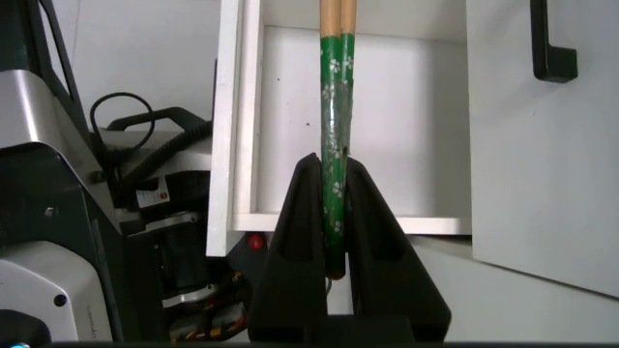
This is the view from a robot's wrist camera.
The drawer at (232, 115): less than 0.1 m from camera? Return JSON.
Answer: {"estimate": false}
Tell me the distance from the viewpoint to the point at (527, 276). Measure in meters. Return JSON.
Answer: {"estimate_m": 0.237}
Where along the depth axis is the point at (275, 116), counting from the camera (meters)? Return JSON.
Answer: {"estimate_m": 0.483}
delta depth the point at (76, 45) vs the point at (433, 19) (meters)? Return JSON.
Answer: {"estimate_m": 0.408}
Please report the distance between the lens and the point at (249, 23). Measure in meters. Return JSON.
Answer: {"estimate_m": 0.344}
